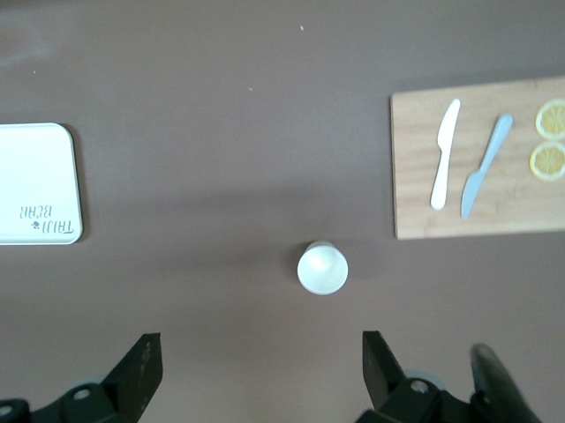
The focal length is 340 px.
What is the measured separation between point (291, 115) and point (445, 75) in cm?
25.2

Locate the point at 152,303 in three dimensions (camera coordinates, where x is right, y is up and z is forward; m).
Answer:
(-0.249, -0.171, 0.640)

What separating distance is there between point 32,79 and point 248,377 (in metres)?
0.664

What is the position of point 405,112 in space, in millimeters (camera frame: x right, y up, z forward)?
(193, 161, 542)

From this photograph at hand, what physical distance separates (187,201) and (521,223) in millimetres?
562

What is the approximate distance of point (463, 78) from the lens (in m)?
0.537

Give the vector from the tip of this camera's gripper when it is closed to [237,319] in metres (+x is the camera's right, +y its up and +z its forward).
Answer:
(-0.077, -0.138, 0.467)

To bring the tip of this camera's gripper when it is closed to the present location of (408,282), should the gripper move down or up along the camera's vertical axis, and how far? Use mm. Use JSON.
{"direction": "down", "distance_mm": 62}

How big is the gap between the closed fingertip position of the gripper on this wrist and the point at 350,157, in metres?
0.451

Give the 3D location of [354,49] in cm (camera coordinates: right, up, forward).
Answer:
(11.2, 26.2, 54.4)

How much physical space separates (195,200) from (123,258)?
0.180m

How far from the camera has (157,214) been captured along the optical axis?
0.612 meters

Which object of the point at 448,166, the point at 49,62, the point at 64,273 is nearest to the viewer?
the point at 448,166

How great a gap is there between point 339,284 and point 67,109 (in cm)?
55.5

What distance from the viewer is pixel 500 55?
0.528 m

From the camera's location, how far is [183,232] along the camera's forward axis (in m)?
0.613

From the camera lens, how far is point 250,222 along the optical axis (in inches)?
23.68

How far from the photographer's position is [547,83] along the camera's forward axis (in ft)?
1.706

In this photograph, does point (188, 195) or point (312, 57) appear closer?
point (312, 57)

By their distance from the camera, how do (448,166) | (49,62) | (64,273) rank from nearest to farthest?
1. (448,166)
2. (49,62)
3. (64,273)

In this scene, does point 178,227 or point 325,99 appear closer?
point 325,99

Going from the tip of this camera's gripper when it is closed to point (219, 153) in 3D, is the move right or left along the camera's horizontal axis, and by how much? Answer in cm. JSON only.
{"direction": "left", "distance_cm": 10.1}

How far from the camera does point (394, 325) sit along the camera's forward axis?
608mm

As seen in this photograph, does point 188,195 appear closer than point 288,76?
No

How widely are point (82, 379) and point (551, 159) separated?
36.85 inches

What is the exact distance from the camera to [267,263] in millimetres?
610

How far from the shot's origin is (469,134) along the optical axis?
53.8cm
